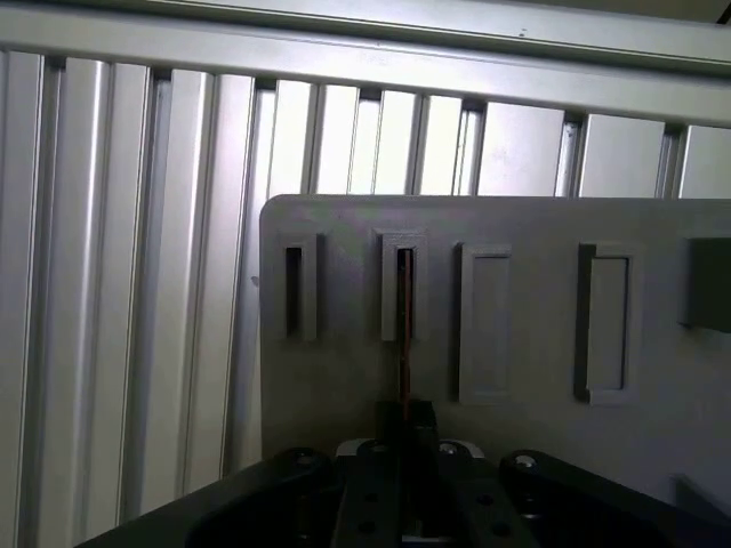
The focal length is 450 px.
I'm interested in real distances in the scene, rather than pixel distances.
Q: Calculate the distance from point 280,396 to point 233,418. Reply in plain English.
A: The distance of point 280,396 from point 233,418 is about 2.5 centimetres.
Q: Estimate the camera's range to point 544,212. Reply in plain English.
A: Along the camera's viewing axis, point 544,212 is 16.6 centimetres out.
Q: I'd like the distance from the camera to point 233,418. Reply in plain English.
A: The image puts point 233,418 at a depth of 17.7 centimetres.
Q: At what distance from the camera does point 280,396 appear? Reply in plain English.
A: Looking through the camera, point 280,396 is about 16.8 centimetres away.
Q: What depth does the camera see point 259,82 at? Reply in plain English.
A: Point 259,82 has a depth from the camera of 17.0 centimetres.
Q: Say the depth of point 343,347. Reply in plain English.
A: In this image, the depth of point 343,347 is roughly 16.6 centimetres.
